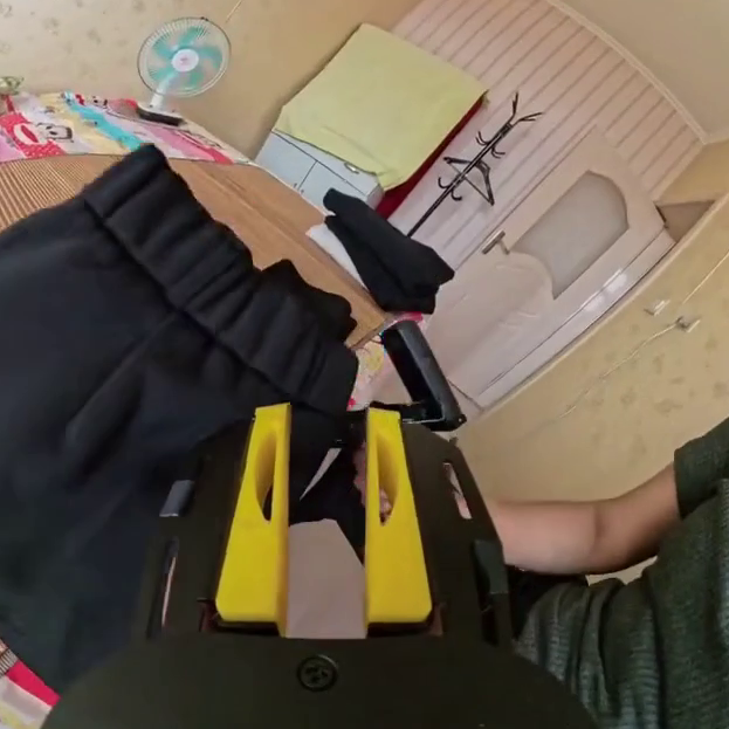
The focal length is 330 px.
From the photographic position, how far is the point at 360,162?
6.702ft

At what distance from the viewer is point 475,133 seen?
2009 mm

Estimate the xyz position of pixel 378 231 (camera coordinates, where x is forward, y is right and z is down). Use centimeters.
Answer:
(93.5, 4.5, -38.8)

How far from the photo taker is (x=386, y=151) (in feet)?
6.65

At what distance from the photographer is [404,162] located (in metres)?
2.03

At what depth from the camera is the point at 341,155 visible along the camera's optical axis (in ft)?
6.74

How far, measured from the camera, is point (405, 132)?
1986mm

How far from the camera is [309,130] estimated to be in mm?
2050

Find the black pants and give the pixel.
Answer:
(69, 393)

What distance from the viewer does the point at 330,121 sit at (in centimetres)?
202.1
